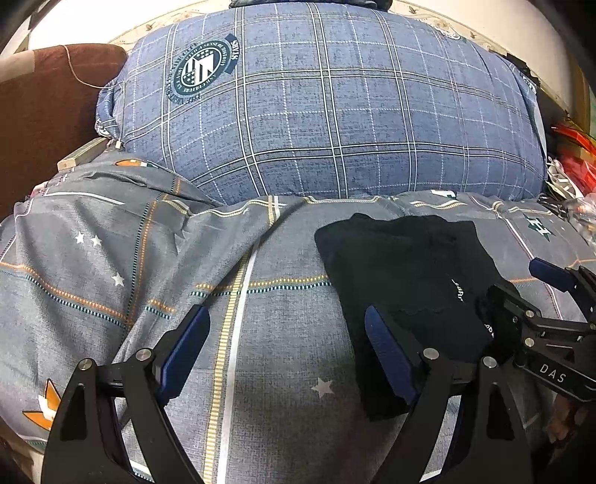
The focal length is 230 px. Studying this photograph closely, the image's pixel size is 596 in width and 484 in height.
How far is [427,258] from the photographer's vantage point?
16.8 centimetres

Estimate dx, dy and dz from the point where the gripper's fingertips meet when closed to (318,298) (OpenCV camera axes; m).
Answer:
(0.031, 0.017, 0.085)

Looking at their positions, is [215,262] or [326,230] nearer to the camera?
[326,230]

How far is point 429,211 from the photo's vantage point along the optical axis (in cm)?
32.3

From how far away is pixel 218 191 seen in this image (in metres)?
0.41

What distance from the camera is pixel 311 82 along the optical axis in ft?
1.09

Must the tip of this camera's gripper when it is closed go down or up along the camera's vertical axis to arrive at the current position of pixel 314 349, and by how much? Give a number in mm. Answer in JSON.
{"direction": "down", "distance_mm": 52}

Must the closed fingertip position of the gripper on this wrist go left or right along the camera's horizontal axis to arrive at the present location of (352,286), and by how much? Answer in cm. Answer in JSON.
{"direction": "right", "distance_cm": 4.5}

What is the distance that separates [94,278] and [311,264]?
249mm

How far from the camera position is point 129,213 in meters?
0.26

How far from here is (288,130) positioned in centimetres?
36.3

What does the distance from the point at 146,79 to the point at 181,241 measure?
365 millimetres

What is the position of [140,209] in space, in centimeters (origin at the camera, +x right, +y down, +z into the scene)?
(-20.9, -5.0, 27.9)

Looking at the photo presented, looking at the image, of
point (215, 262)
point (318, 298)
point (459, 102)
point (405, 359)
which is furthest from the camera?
point (459, 102)

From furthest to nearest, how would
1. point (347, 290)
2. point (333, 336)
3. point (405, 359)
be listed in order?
point (333, 336), point (347, 290), point (405, 359)

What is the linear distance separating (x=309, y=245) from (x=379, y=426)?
0.704 feet

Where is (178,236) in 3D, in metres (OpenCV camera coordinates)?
(-0.163, -0.011, 0.318)

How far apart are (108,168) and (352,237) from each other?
40.0cm

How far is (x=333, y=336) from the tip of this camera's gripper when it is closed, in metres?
0.08

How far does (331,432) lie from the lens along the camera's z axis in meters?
0.12

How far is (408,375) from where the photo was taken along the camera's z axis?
63mm

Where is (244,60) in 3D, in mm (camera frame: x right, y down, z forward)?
(-79, -337, 318)

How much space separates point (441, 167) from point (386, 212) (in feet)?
0.69

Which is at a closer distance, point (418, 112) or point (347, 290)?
point (347, 290)

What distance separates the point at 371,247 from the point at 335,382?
0.11 meters

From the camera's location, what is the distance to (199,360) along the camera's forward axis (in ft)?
0.56

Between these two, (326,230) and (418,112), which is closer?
(326,230)
